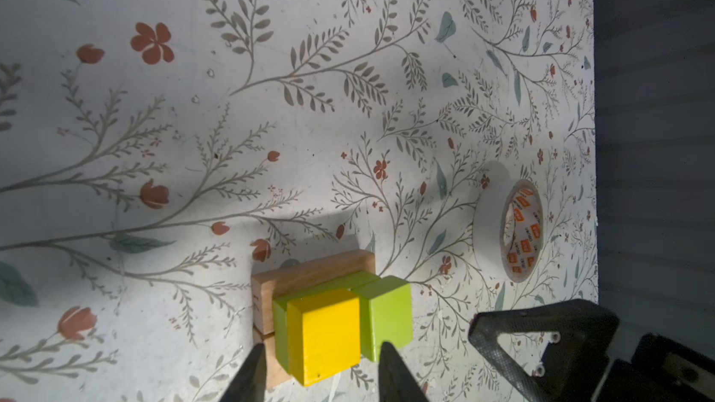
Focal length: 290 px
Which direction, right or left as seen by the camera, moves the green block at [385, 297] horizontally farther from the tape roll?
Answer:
Left.
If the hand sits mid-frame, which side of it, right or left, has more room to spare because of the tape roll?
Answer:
Left.
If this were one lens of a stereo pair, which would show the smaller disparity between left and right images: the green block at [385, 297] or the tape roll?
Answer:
The tape roll.
